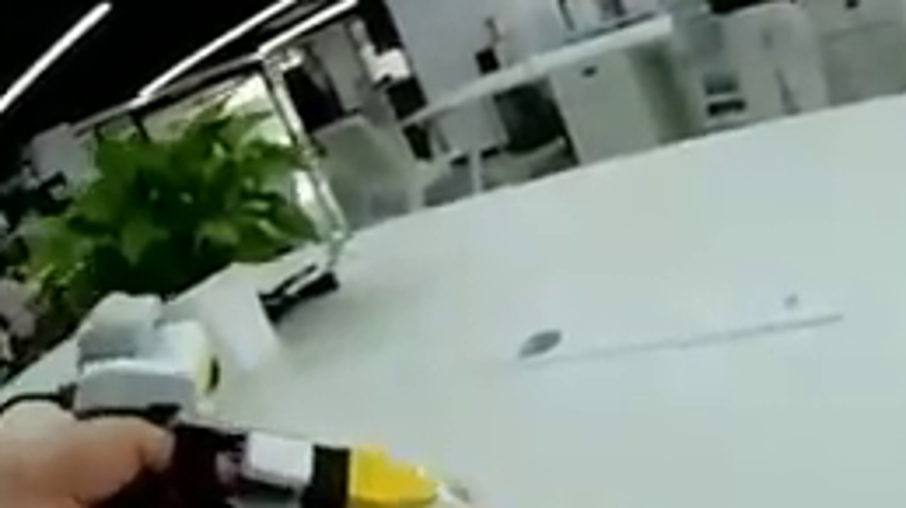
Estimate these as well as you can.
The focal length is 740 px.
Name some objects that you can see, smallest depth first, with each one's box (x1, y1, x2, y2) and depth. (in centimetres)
- green potted plant: [28, 112, 318, 312]; 78.0 cm
- white office chair: [315, 116, 451, 228]; 353.2 cm

